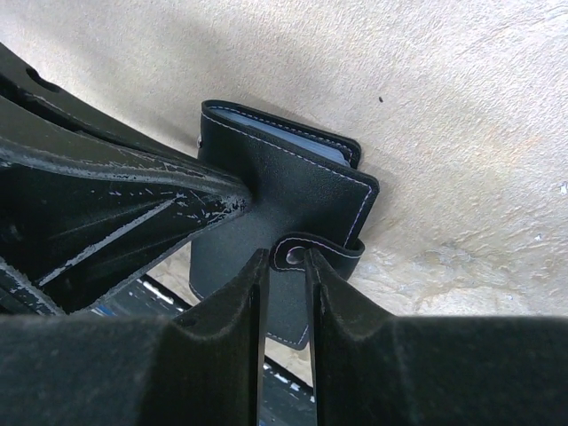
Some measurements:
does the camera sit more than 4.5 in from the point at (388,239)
yes
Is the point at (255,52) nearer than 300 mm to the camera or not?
yes
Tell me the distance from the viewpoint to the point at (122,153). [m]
0.104 m
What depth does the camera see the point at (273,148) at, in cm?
13.7 cm
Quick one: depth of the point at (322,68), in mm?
132 mm
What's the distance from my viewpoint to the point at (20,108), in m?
0.085 m
